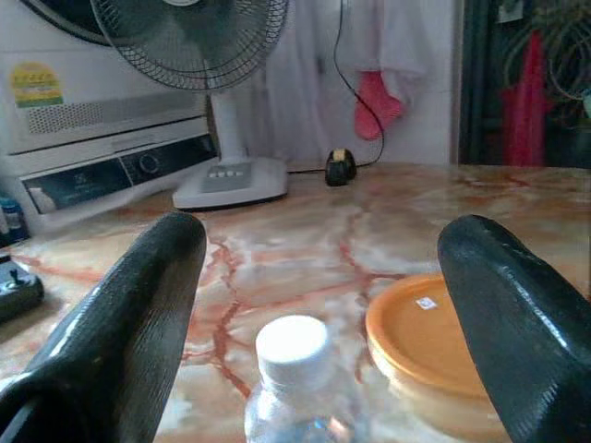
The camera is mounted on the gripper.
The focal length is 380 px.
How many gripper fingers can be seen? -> Two
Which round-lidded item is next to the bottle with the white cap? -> A container with an orange lid is next to the bottle.
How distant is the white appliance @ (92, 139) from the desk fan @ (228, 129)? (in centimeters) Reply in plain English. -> roughly 35.7 centimetres
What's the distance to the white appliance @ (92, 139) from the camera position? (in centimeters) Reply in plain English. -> About 91.9 centimetres from the camera.
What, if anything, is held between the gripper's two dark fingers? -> Nothing
